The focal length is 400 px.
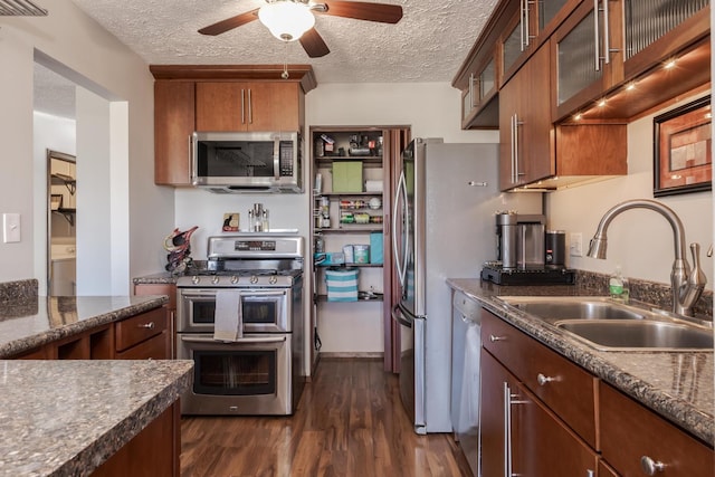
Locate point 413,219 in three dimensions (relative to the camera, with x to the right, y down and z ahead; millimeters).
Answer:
(336, -113, 2402)

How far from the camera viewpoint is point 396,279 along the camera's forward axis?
3361mm

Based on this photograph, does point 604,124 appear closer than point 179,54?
Yes

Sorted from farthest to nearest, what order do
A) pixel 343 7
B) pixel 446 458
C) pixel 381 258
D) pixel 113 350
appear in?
pixel 381 258 → pixel 446 458 → pixel 343 7 → pixel 113 350

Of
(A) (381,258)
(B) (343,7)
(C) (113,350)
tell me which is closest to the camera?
(C) (113,350)

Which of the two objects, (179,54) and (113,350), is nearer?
(113,350)

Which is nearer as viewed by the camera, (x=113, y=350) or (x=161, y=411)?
(x=161, y=411)

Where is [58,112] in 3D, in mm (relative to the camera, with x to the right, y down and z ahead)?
(-2727, -1152, 3684)

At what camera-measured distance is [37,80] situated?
3023mm

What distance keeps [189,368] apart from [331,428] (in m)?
1.85

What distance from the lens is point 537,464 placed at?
48.0 inches

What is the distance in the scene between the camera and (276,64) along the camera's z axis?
2885 millimetres

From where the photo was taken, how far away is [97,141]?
269cm

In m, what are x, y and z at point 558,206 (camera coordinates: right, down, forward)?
(1.15, -0.19, 2.32)

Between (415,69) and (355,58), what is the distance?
0.48 metres

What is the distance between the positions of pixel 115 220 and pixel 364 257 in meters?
1.91

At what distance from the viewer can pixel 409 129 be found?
10.9 ft

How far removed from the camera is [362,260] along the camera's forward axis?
3.56 metres

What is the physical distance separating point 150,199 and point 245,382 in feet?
4.84

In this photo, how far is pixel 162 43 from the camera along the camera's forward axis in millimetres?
2584

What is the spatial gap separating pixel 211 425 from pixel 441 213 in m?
1.91

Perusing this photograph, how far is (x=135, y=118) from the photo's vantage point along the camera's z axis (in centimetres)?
274

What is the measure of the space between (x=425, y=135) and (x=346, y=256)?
47.9 inches
